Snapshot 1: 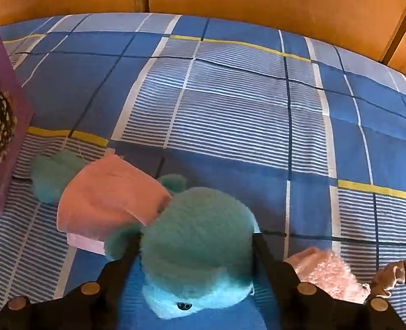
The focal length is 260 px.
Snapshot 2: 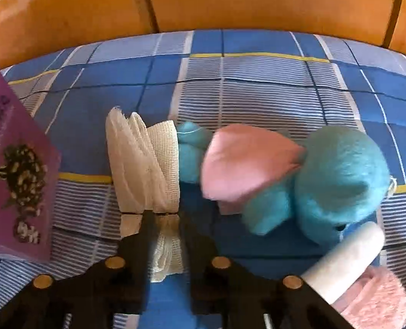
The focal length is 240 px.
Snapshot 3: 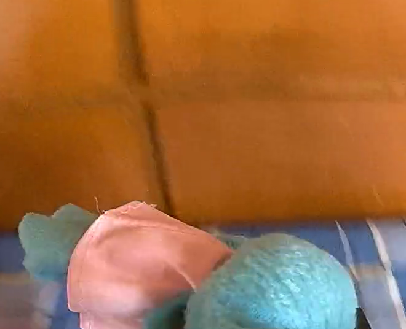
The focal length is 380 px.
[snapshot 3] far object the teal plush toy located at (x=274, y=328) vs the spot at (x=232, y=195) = the spot at (x=232, y=195)
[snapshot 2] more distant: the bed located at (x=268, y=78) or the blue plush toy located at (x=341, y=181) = the bed
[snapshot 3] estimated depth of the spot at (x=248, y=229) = 42.2 centimeters
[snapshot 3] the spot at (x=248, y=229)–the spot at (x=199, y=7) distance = 24.7 centimeters
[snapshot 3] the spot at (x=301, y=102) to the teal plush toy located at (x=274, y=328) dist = 28.5 centimeters
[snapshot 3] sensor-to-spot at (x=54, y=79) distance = 34.3 centimeters
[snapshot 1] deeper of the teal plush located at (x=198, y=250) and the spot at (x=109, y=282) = the teal plush located at (x=198, y=250)
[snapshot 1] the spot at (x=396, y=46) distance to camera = 28.6 centimeters
